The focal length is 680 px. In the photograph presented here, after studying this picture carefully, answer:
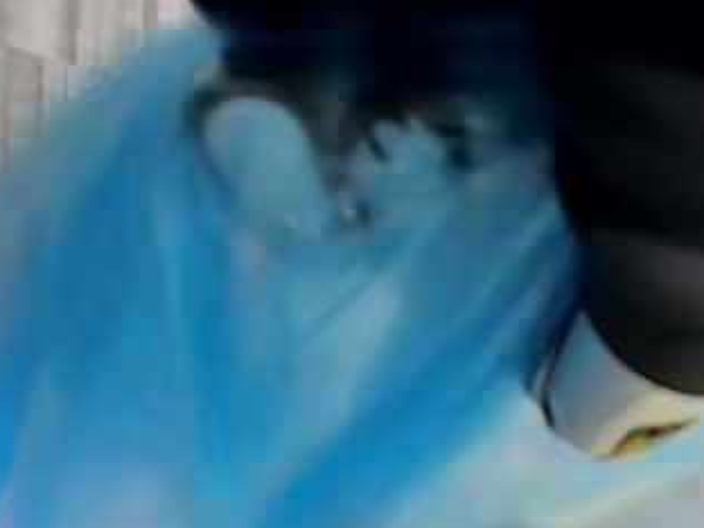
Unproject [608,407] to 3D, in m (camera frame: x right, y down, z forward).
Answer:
(0.032, 0.018, 0.081)

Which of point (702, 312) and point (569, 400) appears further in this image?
point (569, 400)

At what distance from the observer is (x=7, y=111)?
0.598 meters

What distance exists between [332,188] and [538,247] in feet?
0.094

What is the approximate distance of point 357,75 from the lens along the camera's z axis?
0.293 feet

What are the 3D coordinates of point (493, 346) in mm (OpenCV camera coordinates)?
(20, 12, 96)

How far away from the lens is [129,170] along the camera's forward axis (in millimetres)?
108

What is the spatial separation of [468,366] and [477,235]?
0.020m

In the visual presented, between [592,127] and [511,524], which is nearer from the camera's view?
[592,127]

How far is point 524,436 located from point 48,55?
59.2cm

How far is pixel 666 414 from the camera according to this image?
74 mm

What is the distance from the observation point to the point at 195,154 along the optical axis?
0.102m

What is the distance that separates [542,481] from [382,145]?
0.190 feet

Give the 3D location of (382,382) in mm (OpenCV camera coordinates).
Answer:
(5, 18, 104)

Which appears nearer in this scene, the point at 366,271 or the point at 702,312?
the point at 702,312

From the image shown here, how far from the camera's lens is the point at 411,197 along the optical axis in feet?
0.306

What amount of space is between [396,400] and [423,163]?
36mm

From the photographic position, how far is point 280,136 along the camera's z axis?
0.096m

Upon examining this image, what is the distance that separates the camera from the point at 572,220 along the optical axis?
0.064 meters

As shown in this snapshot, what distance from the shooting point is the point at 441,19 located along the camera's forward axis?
0.080 metres
